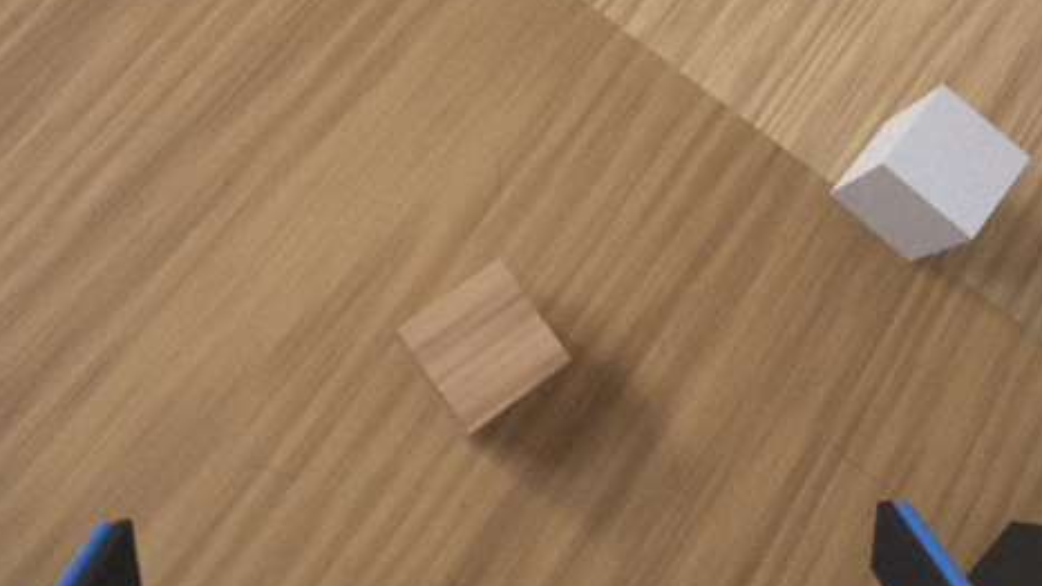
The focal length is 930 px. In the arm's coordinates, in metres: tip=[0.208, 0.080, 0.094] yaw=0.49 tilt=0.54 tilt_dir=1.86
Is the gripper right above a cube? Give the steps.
Cube: pixel (481, 347)
Going straight down, the gripper lands at: (460, 504)
Offset right in the image ~ 0.003 m
Offset up in the image ~ 0.036 m
Image right, in the arm's axes = (cos(yaw), sin(yaw)) = (cos(0.49), sin(0.49)) = (0.882, 0.471)
Image up, in the arm's axes = (-sin(yaw), cos(yaw)) = (-0.471, 0.882)
Move = offset right * image right + offset up * image up = 0.003 * (0.882, 0.471) + 0.036 * (-0.471, 0.882) = (-0.014, 0.033) m
Goal = tip + move = (0.208, 0.080) + (-0.014, 0.033) = (0.194, 0.113) m
Length of the move = sqrt((-0.014)**2 + 0.033**2) = 0.036 m
Lined up (within 0.02 m)? 0.036 >= 0.02, so no
